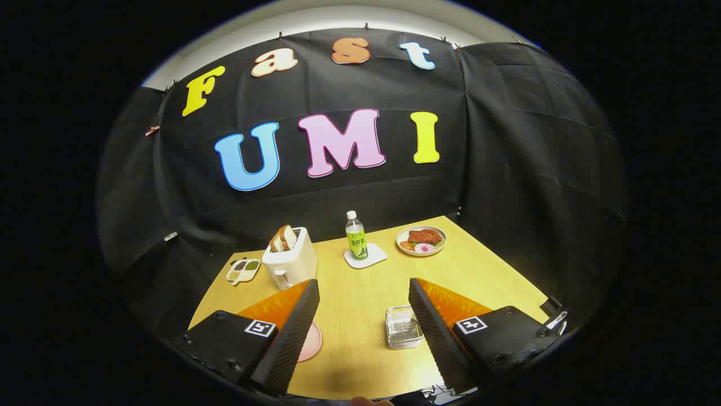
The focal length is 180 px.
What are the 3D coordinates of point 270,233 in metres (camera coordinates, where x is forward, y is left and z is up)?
(0.833, 0.478, -0.129)

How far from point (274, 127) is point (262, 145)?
0.102 metres

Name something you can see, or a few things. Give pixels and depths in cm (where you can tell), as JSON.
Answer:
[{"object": "wire holder", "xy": [404, 327]}, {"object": "pink plate", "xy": [311, 341], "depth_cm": 32.8}]

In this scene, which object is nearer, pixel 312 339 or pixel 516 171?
pixel 312 339

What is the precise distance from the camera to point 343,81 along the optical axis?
60.5 cm

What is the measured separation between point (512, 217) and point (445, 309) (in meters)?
0.933

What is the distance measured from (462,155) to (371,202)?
58.1 centimetres

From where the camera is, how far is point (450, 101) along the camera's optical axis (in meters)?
0.728

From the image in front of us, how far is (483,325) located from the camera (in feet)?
0.190

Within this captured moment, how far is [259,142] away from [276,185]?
0.770ft

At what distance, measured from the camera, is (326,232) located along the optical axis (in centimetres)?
88.7

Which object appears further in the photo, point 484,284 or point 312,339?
point 484,284

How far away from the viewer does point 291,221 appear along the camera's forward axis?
0.831 m

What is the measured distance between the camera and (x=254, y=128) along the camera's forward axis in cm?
62.2

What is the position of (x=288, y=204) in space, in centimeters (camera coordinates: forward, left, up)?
(79.4, 35.5, 3.3)

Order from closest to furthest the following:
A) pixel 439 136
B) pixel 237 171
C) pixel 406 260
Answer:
pixel 406 260 → pixel 237 171 → pixel 439 136

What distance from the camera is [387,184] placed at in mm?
846

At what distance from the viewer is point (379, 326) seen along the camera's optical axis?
0.371 meters
